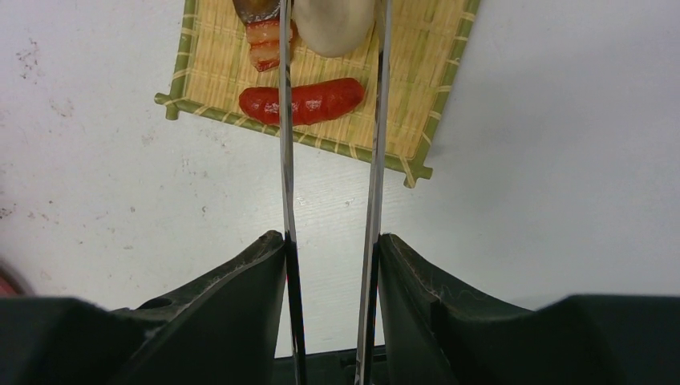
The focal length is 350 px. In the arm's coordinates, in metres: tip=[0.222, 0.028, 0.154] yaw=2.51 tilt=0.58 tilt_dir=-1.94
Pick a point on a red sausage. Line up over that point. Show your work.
Red sausage: at (324, 100)
Going straight down, the gripper lands at: (361, 163)
Error right in the picture ≈ -0.027 m
Error up in the picture ≈ 0.049 m
Picture right, in the arm's axes = (cos(yaw), sin(yaw)) = (cos(2.51), sin(2.51)) = (-0.807, 0.590)
Picture up, in the arm's axes = (-sin(yaw), cos(yaw)) = (-0.590, -0.807)
Move = error right × picture right + error up × picture up = -0.027 × (-0.807, 0.590) + 0.049 × (-0.590, -0.807) = (-0.007, -0.055) m
New position = tip + move = (0.222, 0.028) + (-0.007, -0.055) = (0.215, -0.027) m
Distance to move = √((-0.007)² + (-0.055)²) = 0.055 m
Lined up before moving (within 0.02 m)? 0.055 ≥ 0.02, so no
